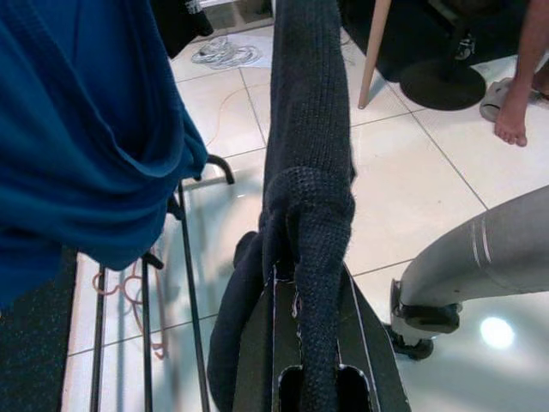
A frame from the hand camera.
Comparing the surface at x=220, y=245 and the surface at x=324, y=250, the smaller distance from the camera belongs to the surface at x=324, y=250.
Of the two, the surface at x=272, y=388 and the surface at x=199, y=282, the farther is the surface at x=199, y=282.
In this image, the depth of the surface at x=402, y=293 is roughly 536 millimetres.
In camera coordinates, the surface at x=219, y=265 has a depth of 948 millimetres.
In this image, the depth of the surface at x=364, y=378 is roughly 63 millimetres.
